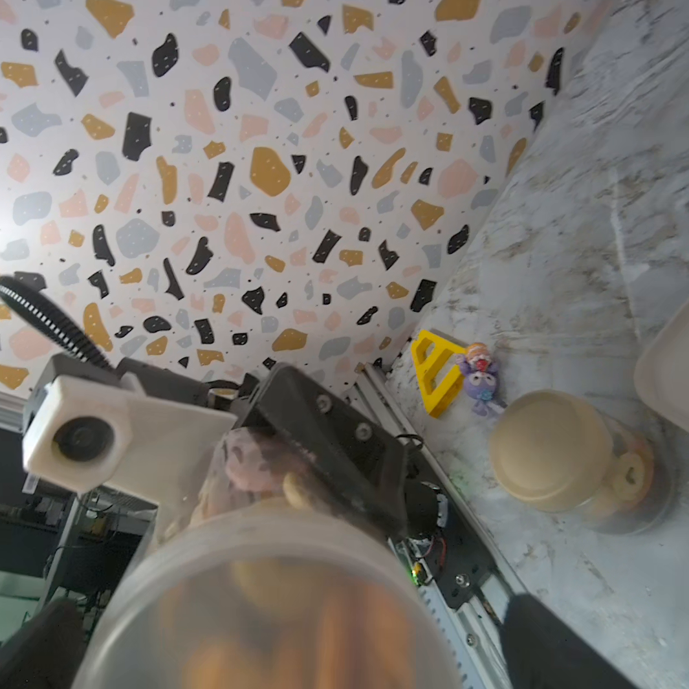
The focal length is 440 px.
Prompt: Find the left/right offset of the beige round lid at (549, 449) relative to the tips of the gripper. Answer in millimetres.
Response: right by 180

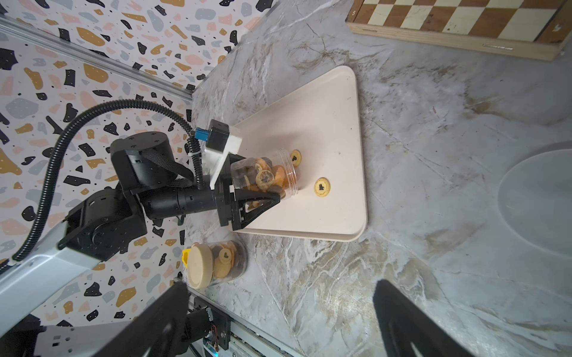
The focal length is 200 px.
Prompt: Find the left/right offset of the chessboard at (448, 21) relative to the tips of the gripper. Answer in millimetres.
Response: right by 182

